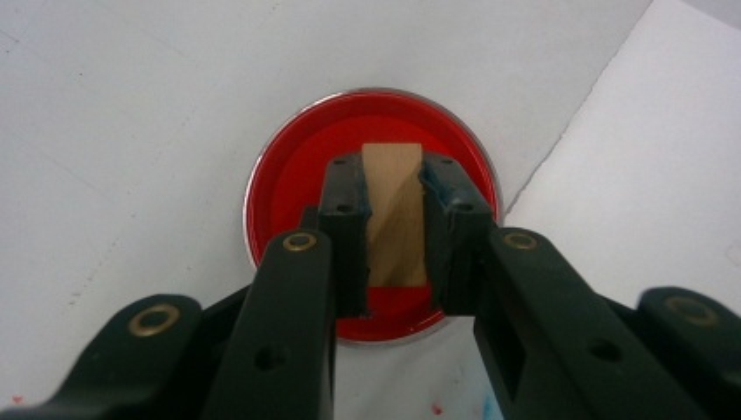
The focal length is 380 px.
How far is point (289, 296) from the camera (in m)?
0.062
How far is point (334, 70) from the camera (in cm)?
13.4
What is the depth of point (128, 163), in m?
0.137
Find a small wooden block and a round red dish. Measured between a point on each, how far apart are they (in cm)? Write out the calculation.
Small wooden block: pixel (392, 161), depth ≈ 9.9 cm
Round red dish: pixel (369, 116), depth ≈ 11.9 cm
Gap across the image ≈ 1.8 cm
Depth gap = 11.9 - 9.9 = 2.0 cm
Total distance = √(gap across the image² + depth gap²) = √(1.8² + 2.0²) = 2.7 cm
